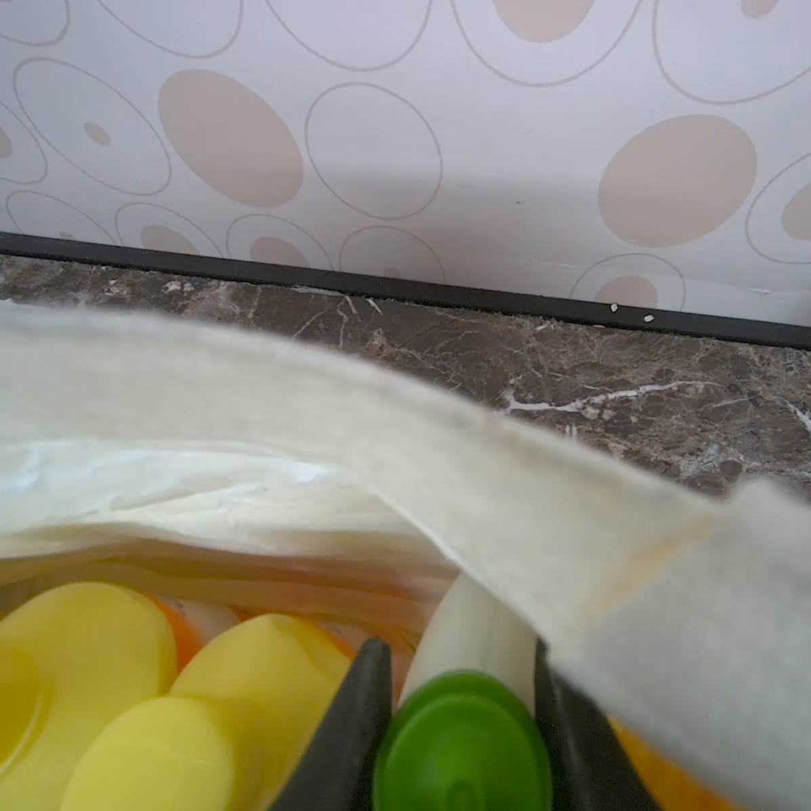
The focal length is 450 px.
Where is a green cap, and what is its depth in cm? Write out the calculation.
Pixel: (463, 753)
Opposite edges: (384, 740), (542, 740)
Apparent span = 542 - 384 = 158 px
Actual span ≈ 2.4 cm
Depth = focal length · actual span / apparent span = 450 · 2.4 / 158 = 6.8 cm
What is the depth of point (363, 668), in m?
0.082
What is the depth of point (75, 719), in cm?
10.0
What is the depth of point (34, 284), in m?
0.414
